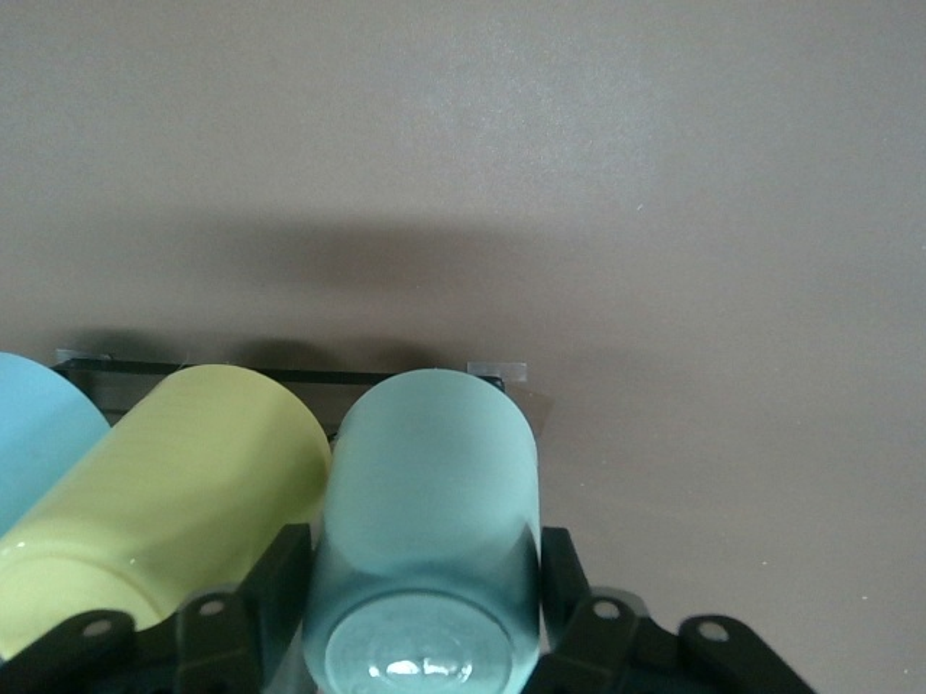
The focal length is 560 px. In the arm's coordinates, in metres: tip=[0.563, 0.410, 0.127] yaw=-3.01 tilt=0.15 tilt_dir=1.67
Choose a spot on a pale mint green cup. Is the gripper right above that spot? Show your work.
Pale mint green cup: at (428, 477)
Spot straight below the gripper: (429, 552)
Gap right in the picture: about 0.001 m
Gap up in the picture: about 0.031 m
Picture right, in the arm's axes = (cos(yaw), sin(yaw)) = (cos(-3.01), sin(-3.01)) = (-0.991, -0.131)
Picture up, in the arm's axes = (-sin(yaw), cos(yaw)) = (0.131, -0.991)
Move = gap right * picture right + gap up * picture up = 0.001 * (-0.991, -0.131) + 0.031 * (0.131, -0.991) = (0.003, -0.031) m
Goal = tip + move = (0.563, 0.410) + (0.003, -0.031) = (0.566, 0.379) m
Distance to move = sqrt(0.003^2 + (-0.031)^2) = 0.031 m
Lined up (within 0.02 m)? 0.031 >= 0.02, so no
